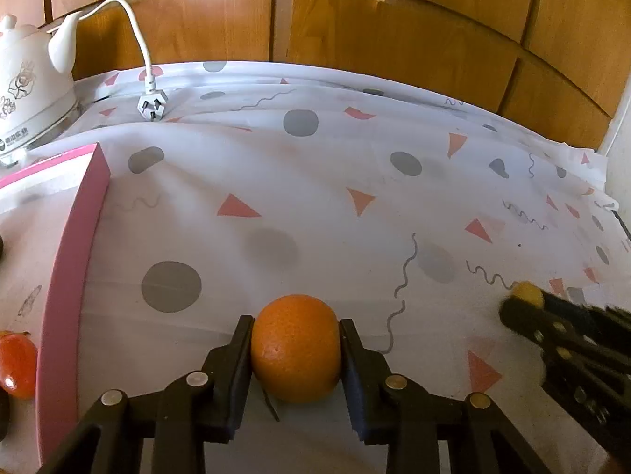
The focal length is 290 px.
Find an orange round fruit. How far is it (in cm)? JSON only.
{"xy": [294, 332], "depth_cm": 9.3}
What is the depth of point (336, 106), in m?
0.297
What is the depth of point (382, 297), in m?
0.144
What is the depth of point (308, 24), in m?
0.294
